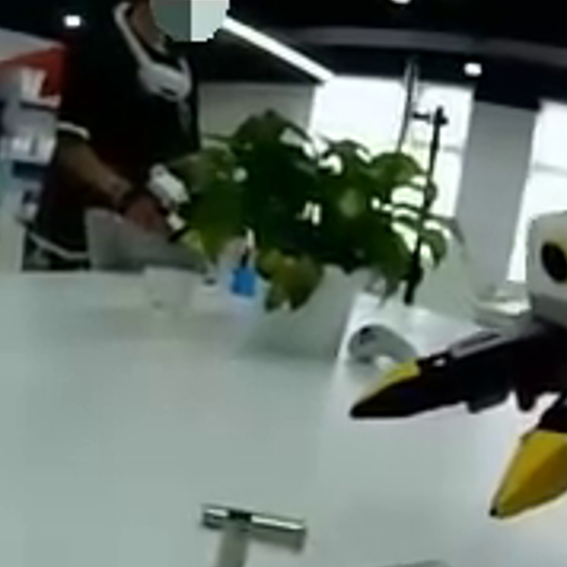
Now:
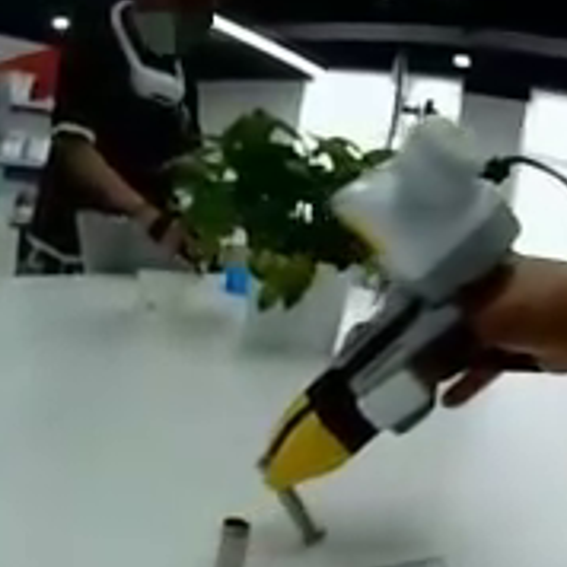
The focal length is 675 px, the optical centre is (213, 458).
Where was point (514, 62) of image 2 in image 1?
[524, 71]
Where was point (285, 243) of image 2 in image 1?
[293, 245]
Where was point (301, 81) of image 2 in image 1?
[311, 85]
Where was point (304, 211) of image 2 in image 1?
[312, 213]
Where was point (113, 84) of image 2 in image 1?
[123, 82]
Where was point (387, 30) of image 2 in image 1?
[398, 36]
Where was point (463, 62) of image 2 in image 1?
[474, 70]
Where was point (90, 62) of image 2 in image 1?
[99, 60]
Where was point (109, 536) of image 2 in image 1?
[110, 530]
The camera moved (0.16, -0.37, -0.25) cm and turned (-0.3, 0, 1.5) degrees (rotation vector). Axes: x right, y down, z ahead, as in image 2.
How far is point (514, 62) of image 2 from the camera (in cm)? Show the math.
In image 1: (524, 71)
Lens distortion: too large to triangulate
Depth: about 418.3 cm
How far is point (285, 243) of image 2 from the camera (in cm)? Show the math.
In image 1: (293, 245)
Lens distortion: too large to triangulate
Depth: about 82.6 cm
